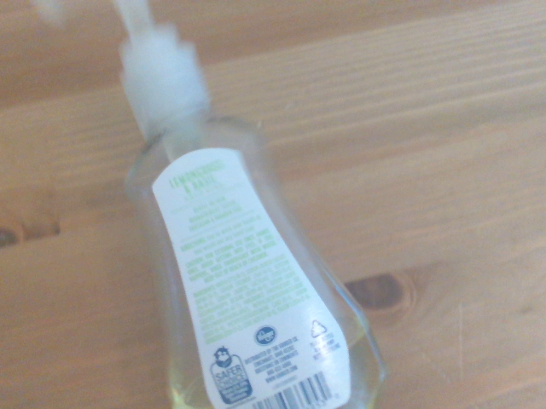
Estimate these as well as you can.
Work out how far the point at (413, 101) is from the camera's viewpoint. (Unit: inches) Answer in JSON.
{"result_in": 9}
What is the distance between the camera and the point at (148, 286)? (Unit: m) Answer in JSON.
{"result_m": 0.21}
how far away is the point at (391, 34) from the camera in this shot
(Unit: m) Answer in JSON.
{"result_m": 0.24}
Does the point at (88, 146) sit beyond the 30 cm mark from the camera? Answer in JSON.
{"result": false}
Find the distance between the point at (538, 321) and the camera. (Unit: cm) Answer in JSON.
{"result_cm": 22}
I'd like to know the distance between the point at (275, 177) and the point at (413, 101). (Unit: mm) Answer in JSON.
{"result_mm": 72}
